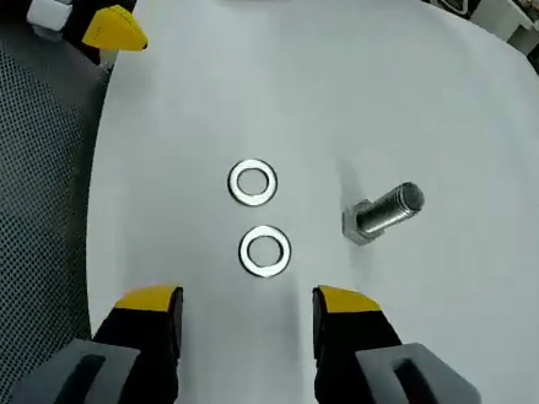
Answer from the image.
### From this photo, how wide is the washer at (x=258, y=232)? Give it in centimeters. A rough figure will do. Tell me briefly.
The width of the washer at (x=258, y=232) is 3 cm.

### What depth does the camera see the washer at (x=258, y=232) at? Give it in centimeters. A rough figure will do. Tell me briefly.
The washer at (x=258, y=232) has a depth from the camera of 18 cm.

